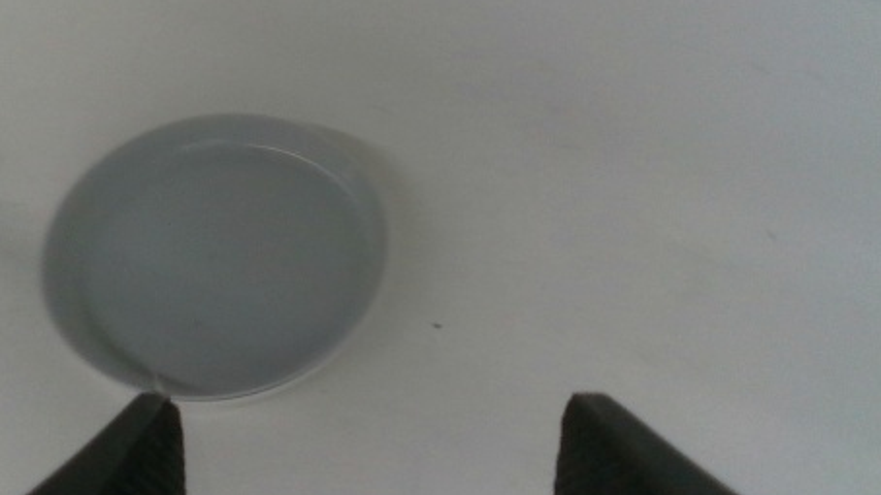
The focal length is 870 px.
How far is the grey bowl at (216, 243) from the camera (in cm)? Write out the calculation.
True span ≈ 18.1 cm
Opposite edges: (45, 257), (383, 257)
Apparent span = 383 − 45 = 338 px
Distance = focal length × true span / apparent span = 870 × 18.1 / 338 = 46.6 cm
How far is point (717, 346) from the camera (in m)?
0.425
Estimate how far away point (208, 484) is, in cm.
40.6
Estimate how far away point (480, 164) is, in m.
0.508
